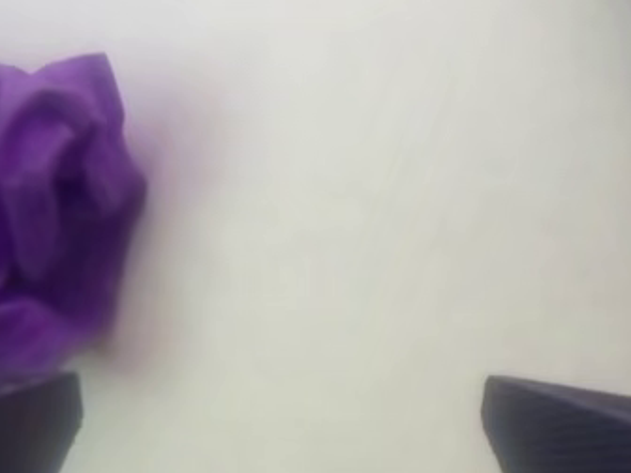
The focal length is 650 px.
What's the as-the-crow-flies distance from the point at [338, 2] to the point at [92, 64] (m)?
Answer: approx. 0.101 meters
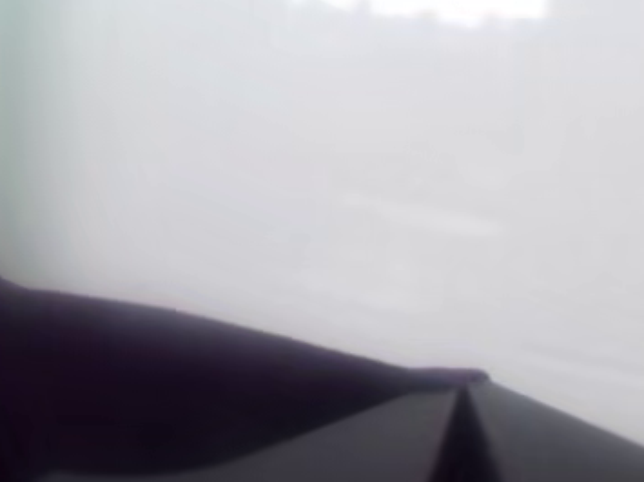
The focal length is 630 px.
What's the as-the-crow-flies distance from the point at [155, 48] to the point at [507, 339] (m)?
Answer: approx. 0.551 meters
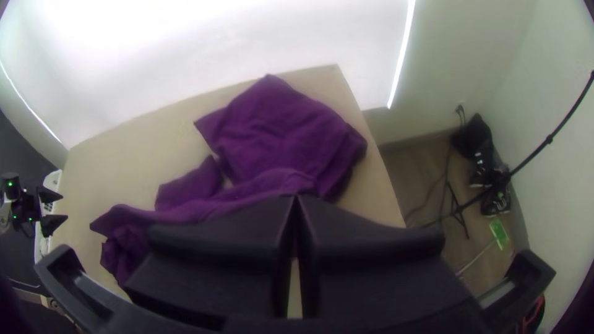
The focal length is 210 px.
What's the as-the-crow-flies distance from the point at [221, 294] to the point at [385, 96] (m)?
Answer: approx. 0.975 meters
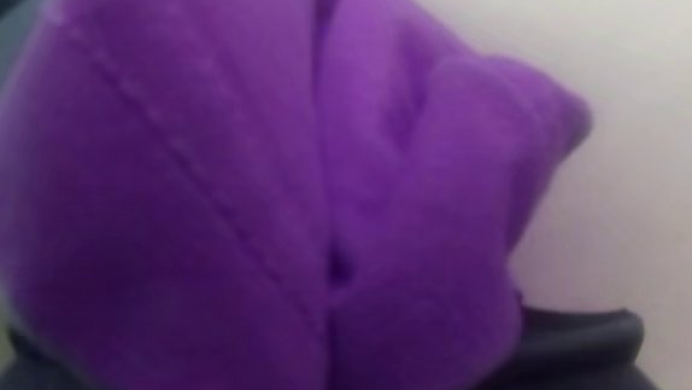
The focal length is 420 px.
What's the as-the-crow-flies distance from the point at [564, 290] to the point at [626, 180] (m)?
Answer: approx. 0.045 meters
